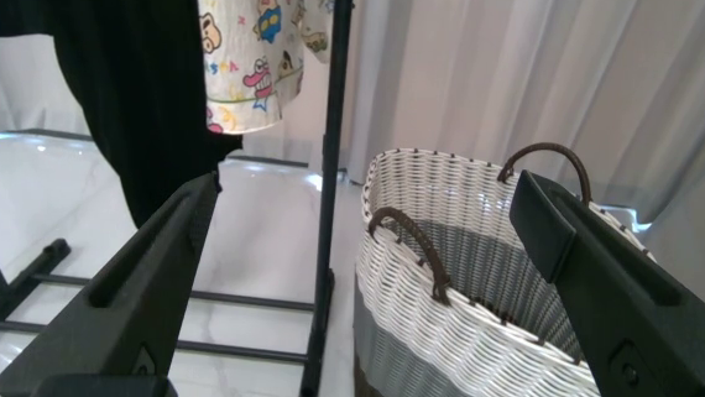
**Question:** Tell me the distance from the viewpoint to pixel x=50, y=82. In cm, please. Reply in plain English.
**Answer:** Pixel x=50, y=82 sits about 144.3 cm away.

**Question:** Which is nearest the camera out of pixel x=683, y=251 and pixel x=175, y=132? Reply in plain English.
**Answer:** Pixel x=175, y=132.

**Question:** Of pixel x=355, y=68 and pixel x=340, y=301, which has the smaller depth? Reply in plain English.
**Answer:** Pixel x=340, y=301 is in front.

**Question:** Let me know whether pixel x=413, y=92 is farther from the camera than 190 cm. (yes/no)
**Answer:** no

